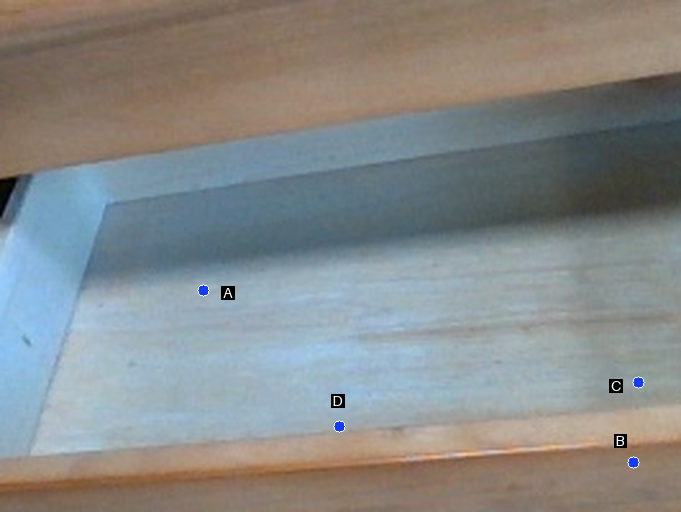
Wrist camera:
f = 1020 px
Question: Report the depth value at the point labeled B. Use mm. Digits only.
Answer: 294

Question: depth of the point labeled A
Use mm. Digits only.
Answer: 537

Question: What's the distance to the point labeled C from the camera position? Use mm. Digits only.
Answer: 433

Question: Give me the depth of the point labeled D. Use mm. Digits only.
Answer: 453

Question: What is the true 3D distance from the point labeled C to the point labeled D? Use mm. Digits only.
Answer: 130

